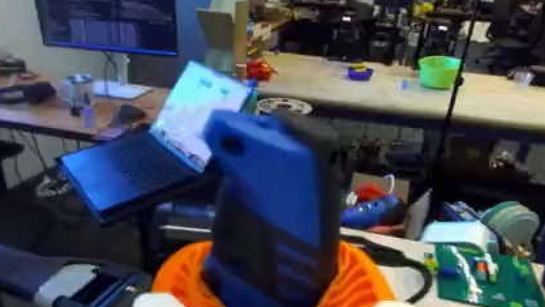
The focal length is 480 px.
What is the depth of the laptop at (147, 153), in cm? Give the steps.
Physical span ≈ 43.5 cm
Edges: (84, 200), (242, 83)
Apparent span = sqrt((242 - 84)^2 + (200 - 83)^2) = 197 px
Distance = focal length * physical span / apparent span = 480 * 43.5 / 197 = 106.0 cm
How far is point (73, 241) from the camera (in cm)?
247.1
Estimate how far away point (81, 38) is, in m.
1.955
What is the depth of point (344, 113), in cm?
238.4
